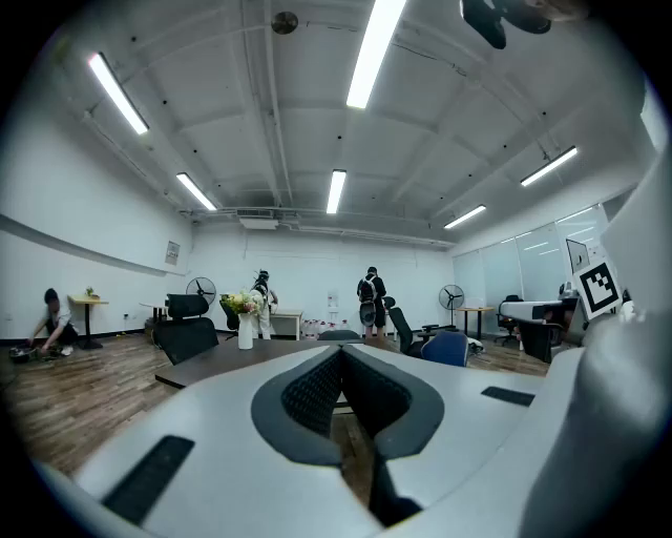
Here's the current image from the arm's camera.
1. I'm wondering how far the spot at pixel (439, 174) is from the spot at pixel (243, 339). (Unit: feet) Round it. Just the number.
14
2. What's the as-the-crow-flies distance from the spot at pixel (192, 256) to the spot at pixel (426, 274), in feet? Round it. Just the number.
22
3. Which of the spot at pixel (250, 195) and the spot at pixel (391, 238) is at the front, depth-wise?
spot at pixel (250, 195)
